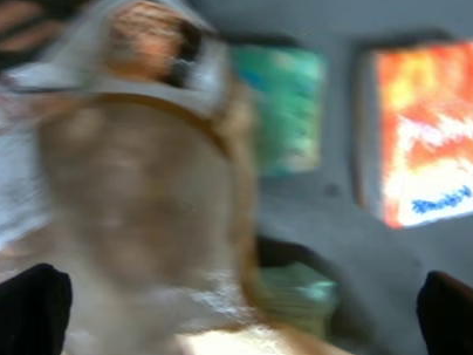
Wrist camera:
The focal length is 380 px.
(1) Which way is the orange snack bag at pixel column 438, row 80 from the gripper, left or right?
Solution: Right.
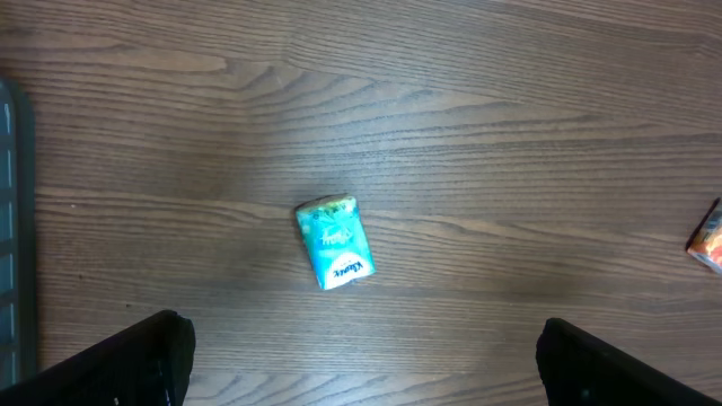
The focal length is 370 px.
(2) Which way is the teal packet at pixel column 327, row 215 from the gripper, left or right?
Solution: Left.
